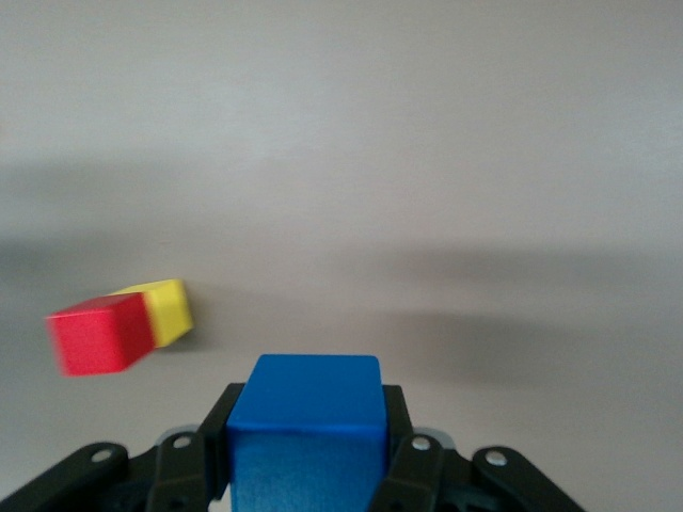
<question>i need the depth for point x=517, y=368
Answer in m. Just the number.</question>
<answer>0.364</answer>
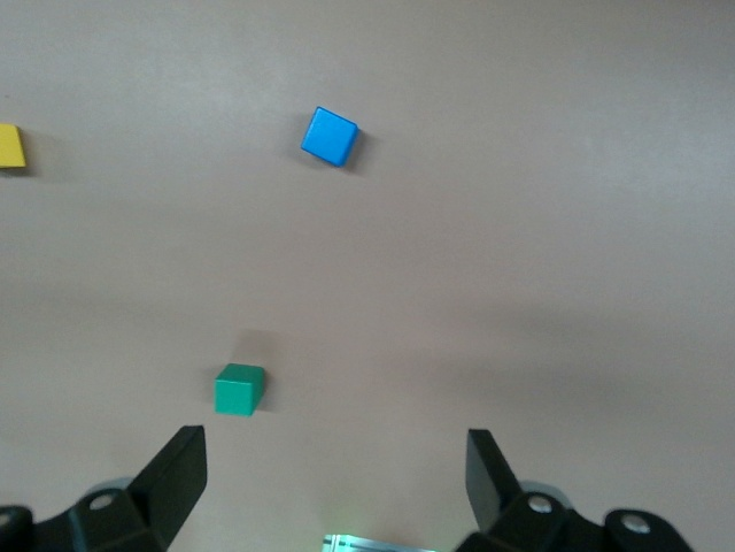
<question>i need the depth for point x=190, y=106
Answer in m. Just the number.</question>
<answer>0.539</answer>
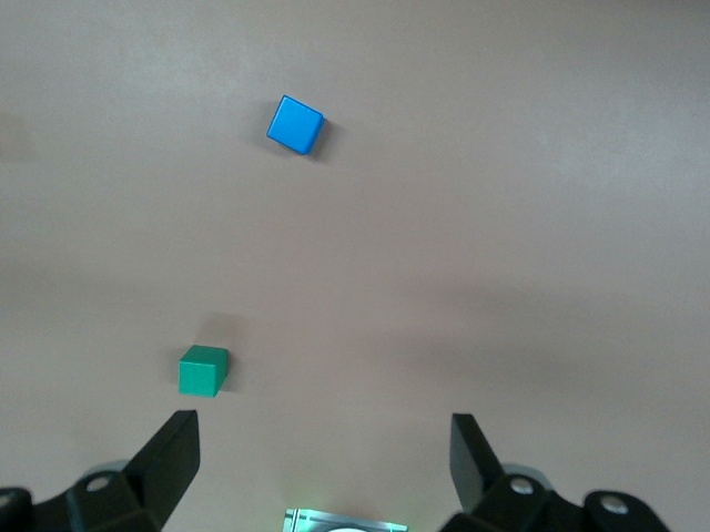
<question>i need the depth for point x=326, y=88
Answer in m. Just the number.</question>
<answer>0.519</answer>
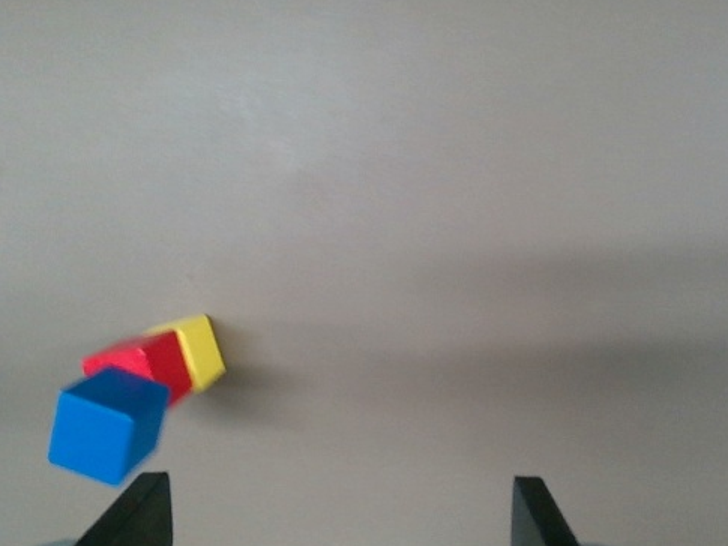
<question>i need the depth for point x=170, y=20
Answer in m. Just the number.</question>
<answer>0.451</answer>
